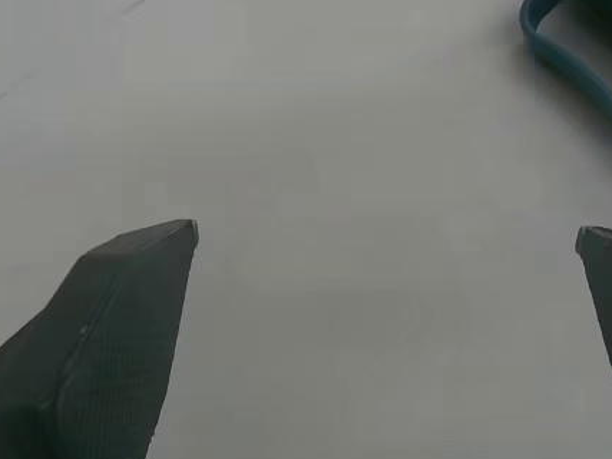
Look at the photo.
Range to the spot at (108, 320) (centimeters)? 6.9 cm
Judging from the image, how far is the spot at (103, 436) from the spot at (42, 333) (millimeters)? 14 mm
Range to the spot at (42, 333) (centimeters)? 6.6 cm
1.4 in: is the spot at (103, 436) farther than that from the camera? yes
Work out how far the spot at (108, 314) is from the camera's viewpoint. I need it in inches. 2.7 in
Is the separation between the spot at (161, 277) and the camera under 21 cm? yes
